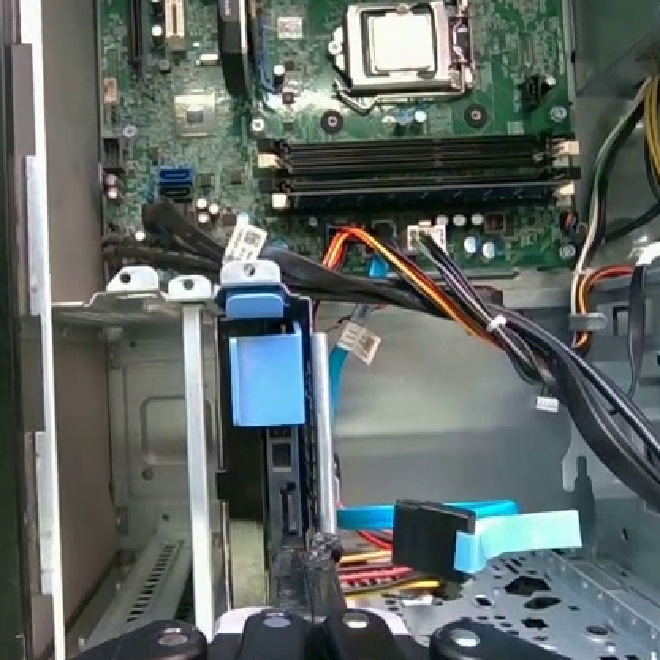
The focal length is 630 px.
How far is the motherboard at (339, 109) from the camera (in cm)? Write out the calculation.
Actual size ≈ 24.4 cm
Edges: (102, 109), (570, 109)
Apparent size = 570 - 102 = 468 px
Depth = focal length * actual size / apparent size = 630 * 24.4 / 468 = 32.8 cm
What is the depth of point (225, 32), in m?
0.258
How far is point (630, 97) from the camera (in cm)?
33.3
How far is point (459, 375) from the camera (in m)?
0.340
